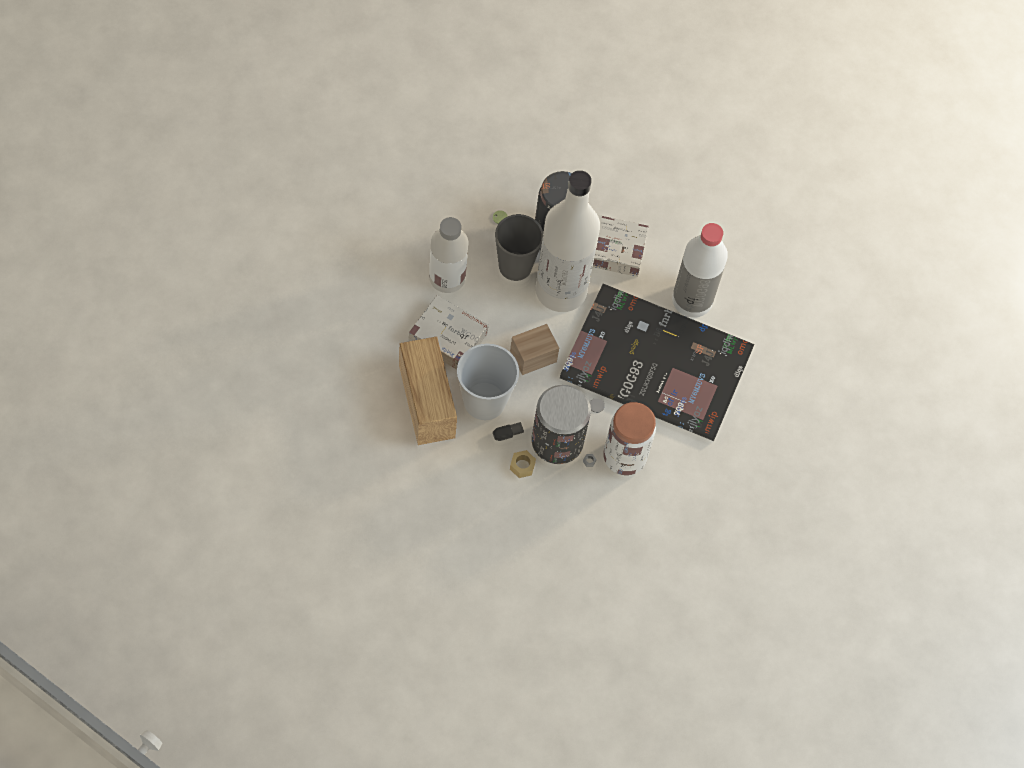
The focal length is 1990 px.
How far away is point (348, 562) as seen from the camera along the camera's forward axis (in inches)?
106.10

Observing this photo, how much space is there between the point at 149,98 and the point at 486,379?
27.15 inches

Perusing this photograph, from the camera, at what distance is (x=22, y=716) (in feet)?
7.57

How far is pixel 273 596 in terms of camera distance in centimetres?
266.7

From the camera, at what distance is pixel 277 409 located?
2788 mm

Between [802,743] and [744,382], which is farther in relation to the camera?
[744,382]

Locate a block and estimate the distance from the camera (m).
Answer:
[427, 390], 2.736 m

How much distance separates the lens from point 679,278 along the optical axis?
9.307 feet

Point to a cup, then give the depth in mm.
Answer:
[487,380], 2816 mm

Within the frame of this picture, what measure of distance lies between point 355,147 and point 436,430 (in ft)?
1.64

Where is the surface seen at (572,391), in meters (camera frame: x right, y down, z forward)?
(0.082, 0.010, 2.706)

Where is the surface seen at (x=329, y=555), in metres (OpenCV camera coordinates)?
(-0.248, 0.233, 2.698)

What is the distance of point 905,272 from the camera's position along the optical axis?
294.8cm

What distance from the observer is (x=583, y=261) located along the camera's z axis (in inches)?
108.63

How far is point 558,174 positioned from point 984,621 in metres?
0.86

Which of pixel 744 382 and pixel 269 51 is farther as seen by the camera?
pixel 269 51

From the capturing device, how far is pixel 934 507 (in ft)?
9.13

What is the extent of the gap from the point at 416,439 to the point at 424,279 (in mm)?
257
